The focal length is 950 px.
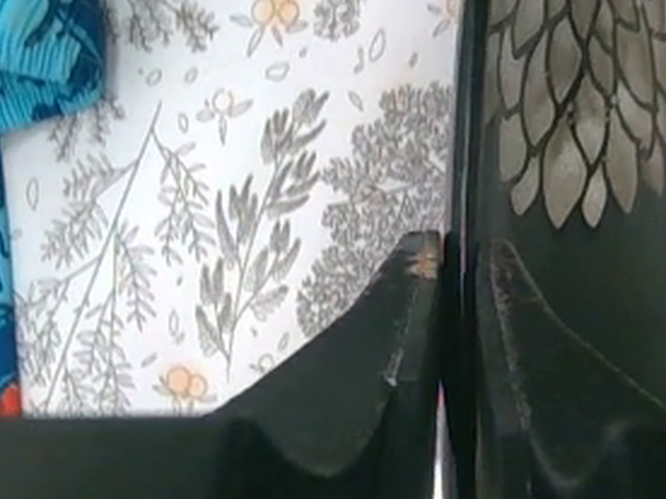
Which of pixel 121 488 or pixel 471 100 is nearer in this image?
pixel 121 488

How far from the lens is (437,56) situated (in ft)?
1.061

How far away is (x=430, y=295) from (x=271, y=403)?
0.038 metres

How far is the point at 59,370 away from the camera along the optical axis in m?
0.392

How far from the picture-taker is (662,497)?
3.5 cm

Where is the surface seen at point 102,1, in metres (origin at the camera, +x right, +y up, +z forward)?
(-0.086, 0.094, 0.364)

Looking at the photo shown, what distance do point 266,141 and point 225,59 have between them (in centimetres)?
3.4

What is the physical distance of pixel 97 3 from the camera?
0.354 metres

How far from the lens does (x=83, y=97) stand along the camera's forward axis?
0.367 meters

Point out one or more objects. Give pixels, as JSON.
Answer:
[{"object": "plate", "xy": [655, 42]}]

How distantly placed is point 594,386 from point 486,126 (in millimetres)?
57

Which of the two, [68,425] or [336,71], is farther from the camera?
[336,71]

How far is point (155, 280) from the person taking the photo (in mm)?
372

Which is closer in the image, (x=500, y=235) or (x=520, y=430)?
(x=520, y=430)

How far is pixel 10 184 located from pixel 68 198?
2.6 centimetres

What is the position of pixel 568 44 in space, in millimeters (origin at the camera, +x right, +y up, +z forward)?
(37, 32, 144)

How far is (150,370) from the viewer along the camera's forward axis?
0.378 m

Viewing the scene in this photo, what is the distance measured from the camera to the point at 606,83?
15.3 centimetres
